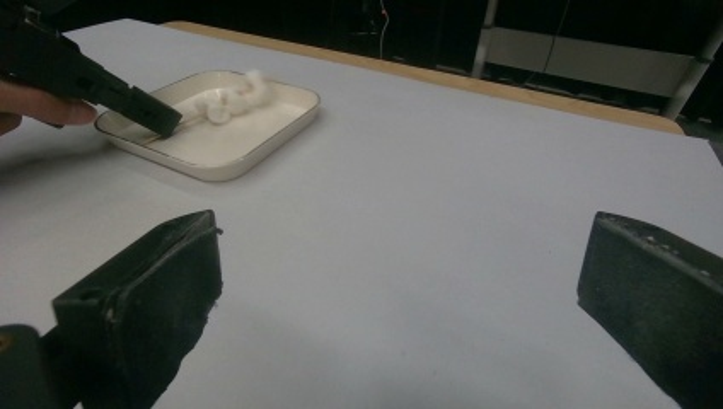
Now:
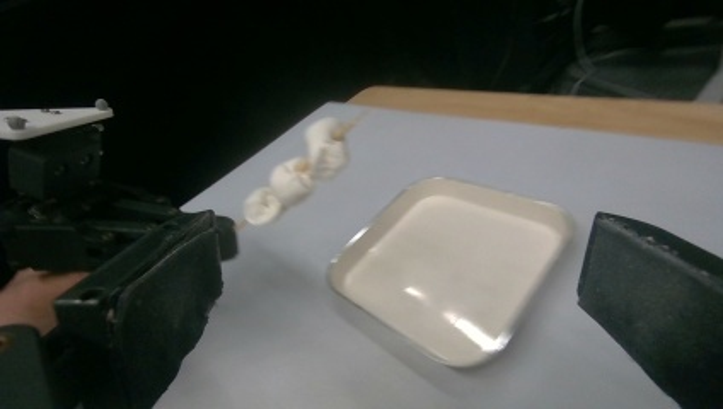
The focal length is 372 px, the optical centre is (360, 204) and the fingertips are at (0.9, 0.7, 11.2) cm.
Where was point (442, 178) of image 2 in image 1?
[228, 71]
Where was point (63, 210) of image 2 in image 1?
out of view
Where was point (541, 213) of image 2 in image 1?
[297, 98]
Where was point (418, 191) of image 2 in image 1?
[206, 80]
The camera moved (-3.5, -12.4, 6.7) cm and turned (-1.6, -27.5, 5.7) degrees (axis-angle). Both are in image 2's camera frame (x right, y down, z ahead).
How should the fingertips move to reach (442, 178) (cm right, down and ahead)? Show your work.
Match in image 1: (228, 71)
Lens distortion: small
Corrected for the turn = (228, 71) rotated by (1.6, 27.5, -5.7) degrees = (399, 71)
Shift in y = 71 - 178 = -107 px
Pixels from centre = 71 - 204 = -133 px
Depth = (focal length * move down - pixels from centre * move ahead) / shift = (372 * (-12.4) - (-133) * 6.7) / (-107) = (-4612.8 - (-891.1)) / (-107) = -3721.7 / (-107) = 34.8 cm
Right of the camera = (x - centre x) * depth / focal length = (442 - 360) * 34.8 / 372 = 7.7 cm
Down from the camera = (y - centre y) * depth / focal length = (178 - 204) * 34.8 / 372 = -2.4 cm
Offset = (right, down, depth) - fingertips = (7.7, -2.4, 34.8) - (0.9, 0.7, 11.2) = (6.8, -3.1, 23.6) cm
Between the fingers? no
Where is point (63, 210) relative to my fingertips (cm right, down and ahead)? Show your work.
Match in image 1: out of view, so can't triangulate
Depth ≈ 21.1 cm
Right of the camera ≈ -17.0 cm
Down from the camera ≈ 0.4 cm
Offset = (right, down, depth) - fingertips = (-17.0, 0.4, 21.1) - (0.9, 0.7, 11.2) = (-17.9, -0.3, 9.9) cm
Between the fingers? no
